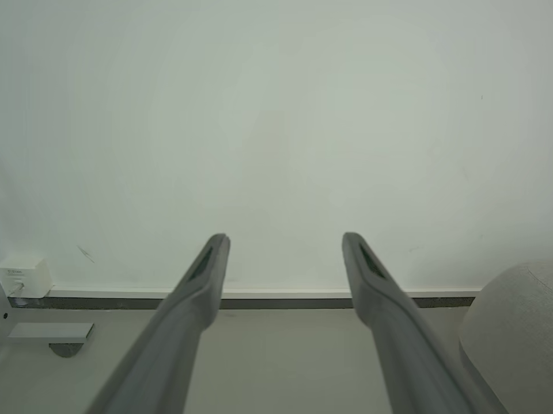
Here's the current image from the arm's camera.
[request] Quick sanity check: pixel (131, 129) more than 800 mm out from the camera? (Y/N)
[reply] N.
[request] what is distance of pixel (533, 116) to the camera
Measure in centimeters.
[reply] 61.5 cm.
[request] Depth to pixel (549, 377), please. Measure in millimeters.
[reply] 396 mm.
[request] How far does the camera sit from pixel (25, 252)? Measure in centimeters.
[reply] 65.1 cm.
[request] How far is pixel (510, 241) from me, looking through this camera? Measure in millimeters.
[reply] 762 mm.
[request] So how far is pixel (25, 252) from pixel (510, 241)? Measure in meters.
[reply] 1.273 m.
